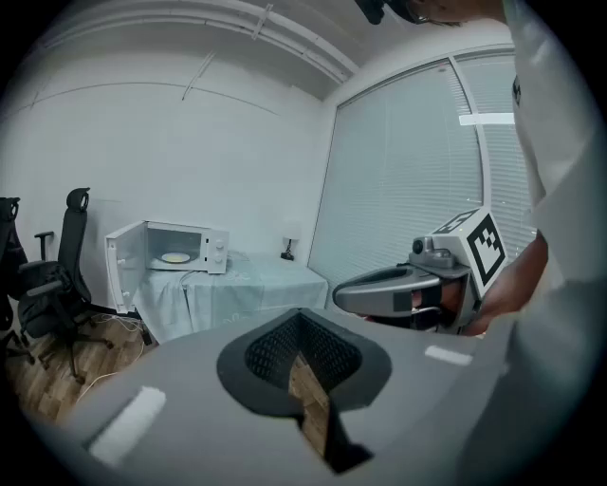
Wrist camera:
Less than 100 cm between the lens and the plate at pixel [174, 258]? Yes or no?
Yes

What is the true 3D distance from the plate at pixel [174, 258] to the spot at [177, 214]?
Roughly 46.1 cm

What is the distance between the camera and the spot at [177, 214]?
Roughly 86.6 cm

